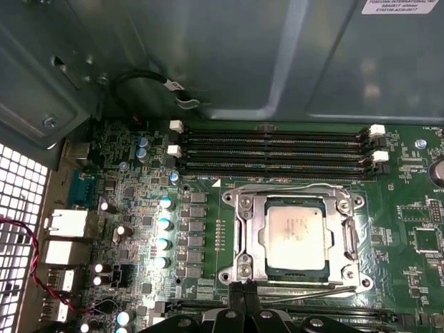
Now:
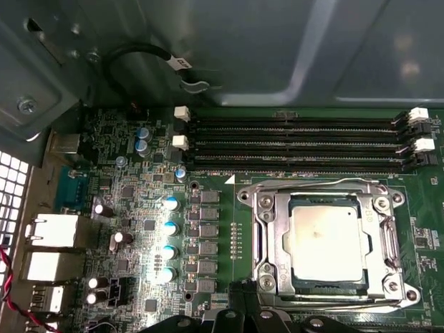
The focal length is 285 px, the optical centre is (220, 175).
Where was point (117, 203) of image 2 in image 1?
[120, 201]
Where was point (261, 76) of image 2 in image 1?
[244, 96]
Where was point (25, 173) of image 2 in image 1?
[45, 175]
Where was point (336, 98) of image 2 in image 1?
[308, 114]
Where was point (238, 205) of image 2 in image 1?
[223, 205]
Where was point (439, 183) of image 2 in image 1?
[394, 189]
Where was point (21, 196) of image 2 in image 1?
[41, 194]
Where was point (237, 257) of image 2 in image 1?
[220, 249]
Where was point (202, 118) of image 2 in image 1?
[194, 130]
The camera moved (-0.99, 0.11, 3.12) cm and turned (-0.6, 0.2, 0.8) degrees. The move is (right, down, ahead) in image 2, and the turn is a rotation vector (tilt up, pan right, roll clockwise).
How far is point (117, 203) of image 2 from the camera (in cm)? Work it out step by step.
Match in image 1: (120, 201)
Lens distortion: small
Without the rotation = (120, 201) rotated by (0.6, -0.2, -0.8) degrees = (119, 199)
Shift in y = 199 - 203 = -4 px, too small to triangulate
Estimated depth: about 18.1 cm
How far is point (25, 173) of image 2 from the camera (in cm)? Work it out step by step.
Match in image 1: (45, 175)
Lens distortion: small
Without the rotation = (45, 175) rotated by (0.6, -0.2, -0.8) degrees = (44, 174)
Shift in x = 44 - 25 = 19 px
Pixels from centre = 44 - 220 = -176 px
Depth = (focal length * move right - pixels from centre * move ahead) / shift = (285 * (-0.99) - (-176) * 3.12) / 19 = (-282.15 - (-549.12)) / 19 = 266.97 / 19 = 14.1 cm
